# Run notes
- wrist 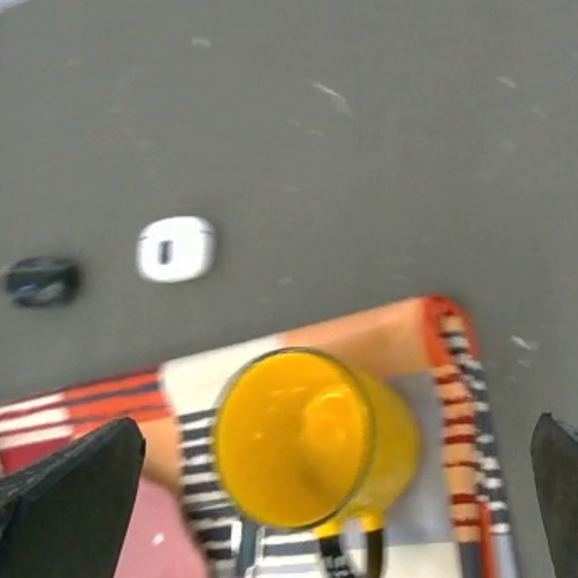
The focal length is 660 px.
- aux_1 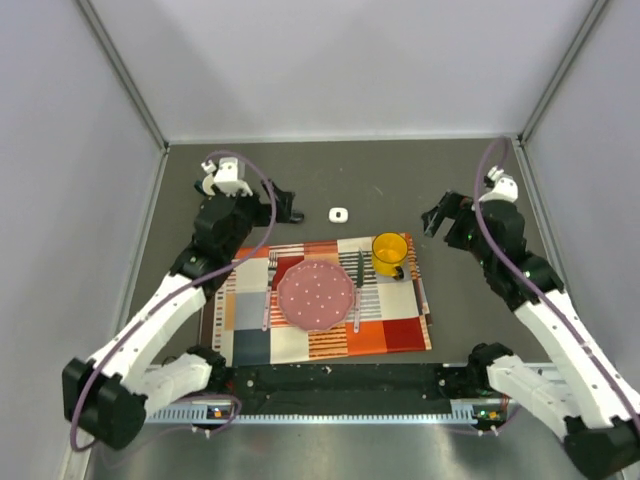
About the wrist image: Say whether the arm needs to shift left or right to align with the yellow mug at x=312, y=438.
The answer is left.

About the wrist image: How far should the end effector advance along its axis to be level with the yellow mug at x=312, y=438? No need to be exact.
Looks like 13 centimeters.

